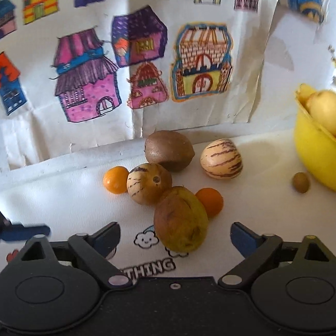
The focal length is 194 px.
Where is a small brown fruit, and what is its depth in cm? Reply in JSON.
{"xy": [300, 182], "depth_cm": 22.7}
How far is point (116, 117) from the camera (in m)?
0.22
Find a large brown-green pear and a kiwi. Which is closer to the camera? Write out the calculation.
Large brown-green pear: at (180, 220), depth: about 15.9 cm
Kiwi: at (169, 150), depth: about 23.3 cm
Comparison: 15.9 < 23.3
Closer to the camera: large brown-green pear
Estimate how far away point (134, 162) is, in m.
0.27
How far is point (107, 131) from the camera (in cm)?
23.1
